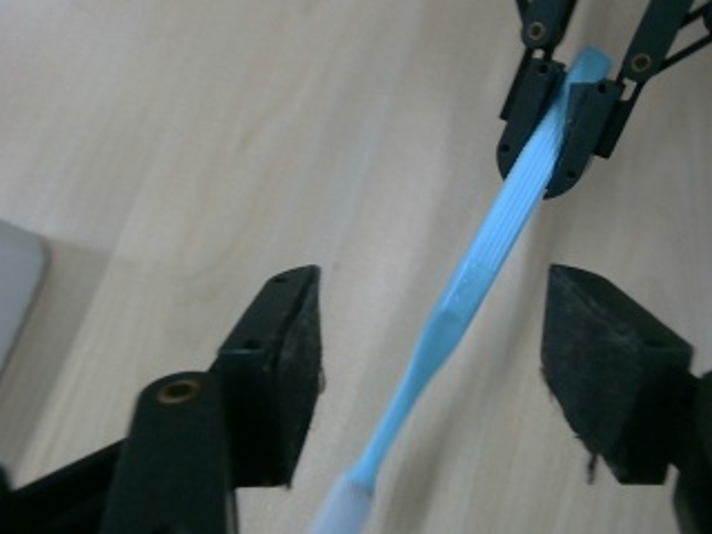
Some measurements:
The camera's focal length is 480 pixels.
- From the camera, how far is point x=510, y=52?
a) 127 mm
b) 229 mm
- b
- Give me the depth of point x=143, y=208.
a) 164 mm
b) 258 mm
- b
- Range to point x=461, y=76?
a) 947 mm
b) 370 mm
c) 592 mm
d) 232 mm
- d
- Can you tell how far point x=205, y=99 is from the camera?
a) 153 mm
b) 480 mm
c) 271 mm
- c
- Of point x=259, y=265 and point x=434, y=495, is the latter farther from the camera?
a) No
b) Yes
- a
